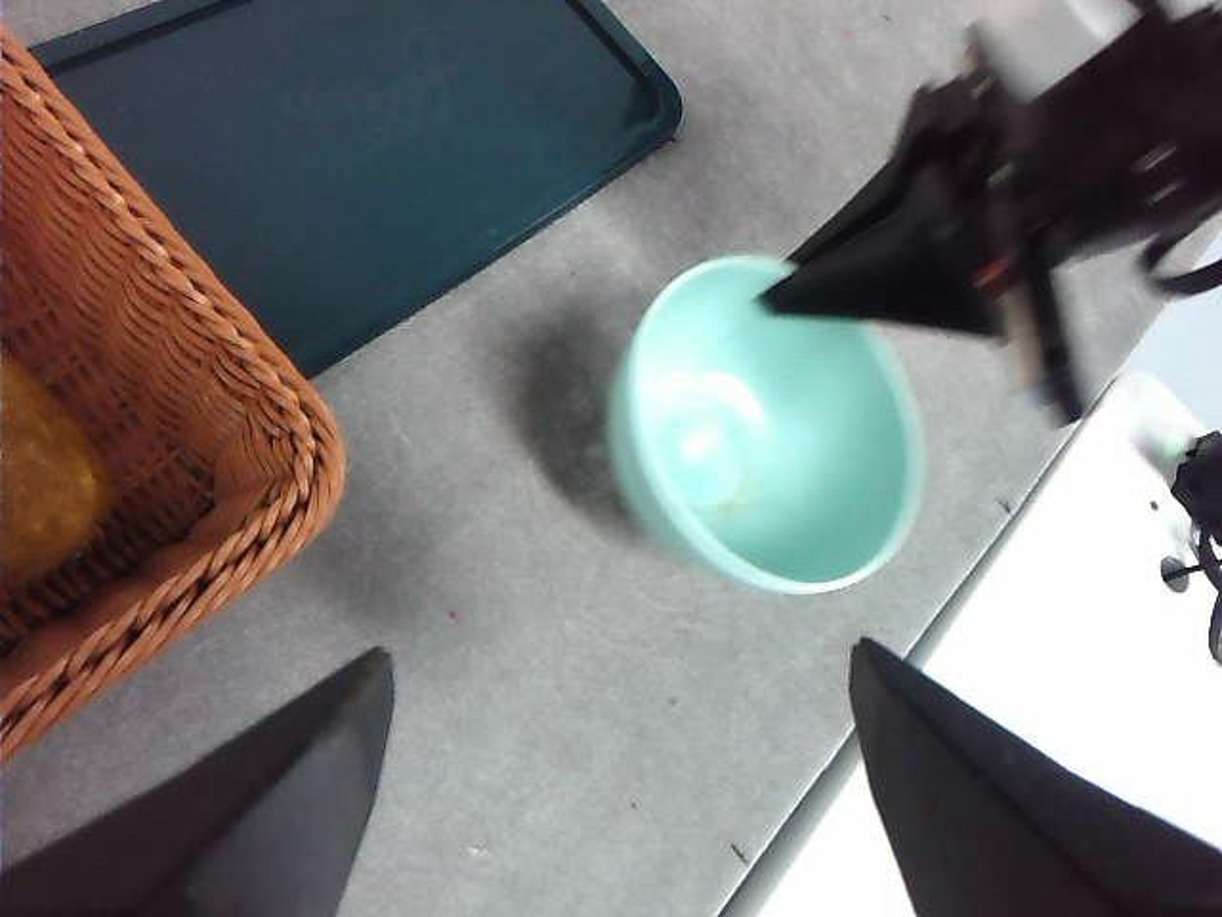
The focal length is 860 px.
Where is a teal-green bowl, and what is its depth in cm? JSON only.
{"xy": [766, 430], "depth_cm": 36.4}
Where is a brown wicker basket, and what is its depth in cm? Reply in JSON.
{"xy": [218, 444], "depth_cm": 28.7}
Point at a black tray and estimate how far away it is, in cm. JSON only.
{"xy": [350, 153], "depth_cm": 36.6}
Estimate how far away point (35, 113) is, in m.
0.27
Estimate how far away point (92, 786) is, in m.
0.27
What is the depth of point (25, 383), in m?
0.27
